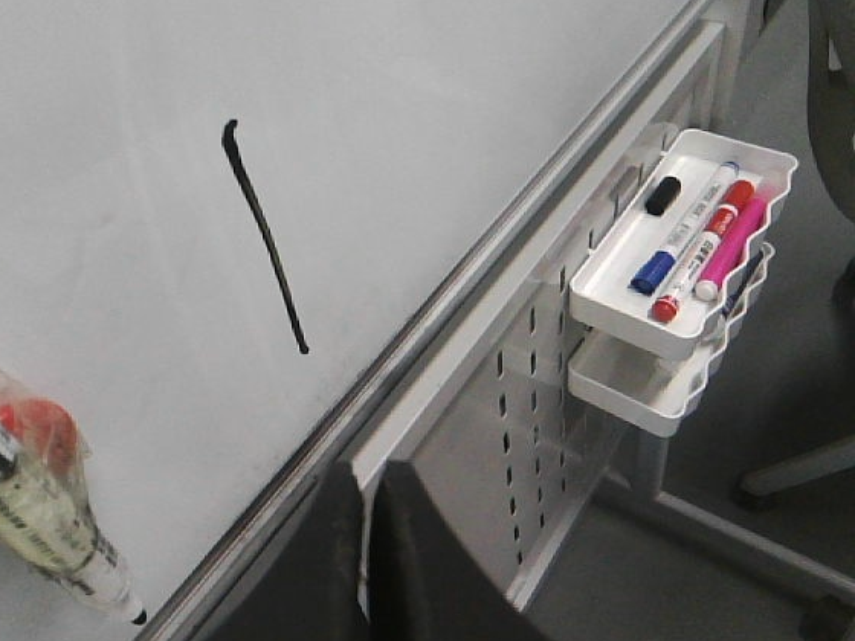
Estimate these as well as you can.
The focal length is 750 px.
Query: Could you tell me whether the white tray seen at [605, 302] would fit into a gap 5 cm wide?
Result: Nope
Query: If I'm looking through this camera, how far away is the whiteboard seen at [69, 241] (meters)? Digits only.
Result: 0.180
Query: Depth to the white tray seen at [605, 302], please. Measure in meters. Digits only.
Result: 0.490
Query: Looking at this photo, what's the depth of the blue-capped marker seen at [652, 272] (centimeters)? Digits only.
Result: 51.0
